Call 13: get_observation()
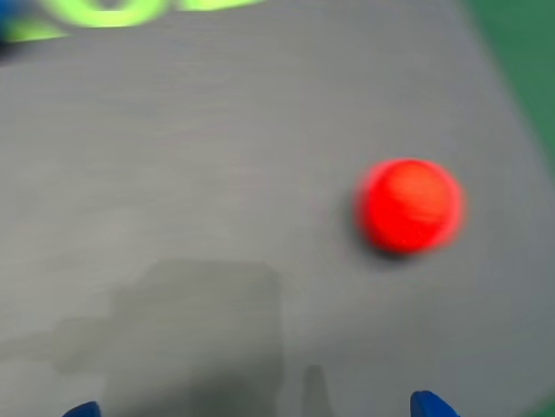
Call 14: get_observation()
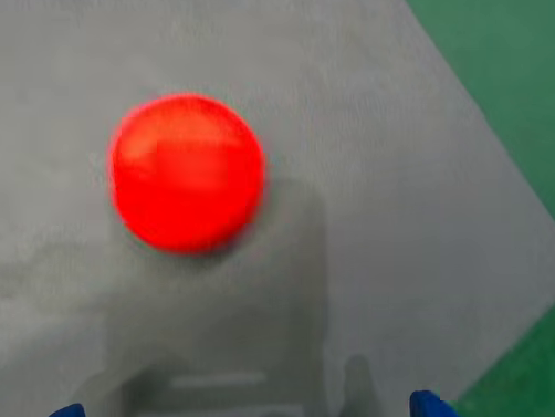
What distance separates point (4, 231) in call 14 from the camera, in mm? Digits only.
96
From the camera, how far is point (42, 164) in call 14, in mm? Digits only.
99
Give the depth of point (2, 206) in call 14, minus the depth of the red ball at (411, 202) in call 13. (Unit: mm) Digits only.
-21
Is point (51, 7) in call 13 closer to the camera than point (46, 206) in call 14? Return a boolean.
False
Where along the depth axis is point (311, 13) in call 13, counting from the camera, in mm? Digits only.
156
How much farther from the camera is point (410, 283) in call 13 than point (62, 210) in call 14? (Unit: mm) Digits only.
40
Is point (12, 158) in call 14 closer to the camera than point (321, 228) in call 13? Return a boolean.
True
